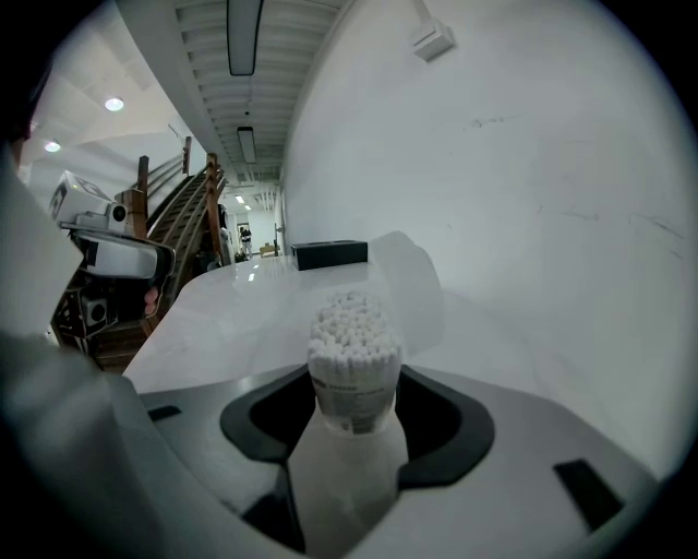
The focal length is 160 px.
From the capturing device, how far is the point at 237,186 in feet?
10.04

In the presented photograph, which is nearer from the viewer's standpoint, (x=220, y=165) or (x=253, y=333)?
(x=253, y=333)

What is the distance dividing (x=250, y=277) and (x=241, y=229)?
4050 millimetres

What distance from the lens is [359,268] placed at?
1.609 feet

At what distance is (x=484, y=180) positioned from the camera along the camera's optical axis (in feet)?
0.65

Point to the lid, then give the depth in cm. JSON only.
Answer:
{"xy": [414, 287], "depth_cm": 33.0}

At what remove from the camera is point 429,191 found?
0.988 feet

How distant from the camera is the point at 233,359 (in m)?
0.14

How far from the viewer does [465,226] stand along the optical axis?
0.25 m

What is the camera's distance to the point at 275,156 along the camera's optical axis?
2.73 metres

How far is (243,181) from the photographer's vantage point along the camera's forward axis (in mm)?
3077

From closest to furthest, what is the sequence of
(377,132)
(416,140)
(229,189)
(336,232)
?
(416,140), (377,132), (336,232), (229,189)

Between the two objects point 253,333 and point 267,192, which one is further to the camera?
point 267,192

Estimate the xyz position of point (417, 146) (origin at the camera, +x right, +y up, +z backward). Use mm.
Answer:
(148, 311, -293)

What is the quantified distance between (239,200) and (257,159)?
1.06 meters

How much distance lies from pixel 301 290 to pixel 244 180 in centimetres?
438.7

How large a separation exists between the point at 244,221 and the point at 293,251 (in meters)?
4.03

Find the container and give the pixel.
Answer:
(351, 372)

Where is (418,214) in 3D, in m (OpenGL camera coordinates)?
(0.151, 0.159, -0.342)
